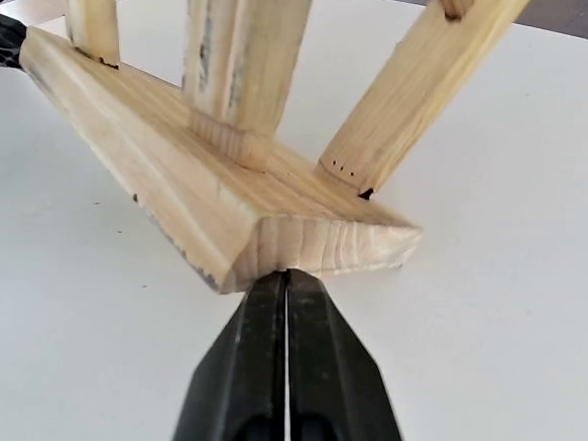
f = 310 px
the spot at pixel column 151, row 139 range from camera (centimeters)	11.2
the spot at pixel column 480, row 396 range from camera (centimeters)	13.7
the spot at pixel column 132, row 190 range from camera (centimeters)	11.7
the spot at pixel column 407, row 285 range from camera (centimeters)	17.6
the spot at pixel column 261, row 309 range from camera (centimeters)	7.1
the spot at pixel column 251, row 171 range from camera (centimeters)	11.9
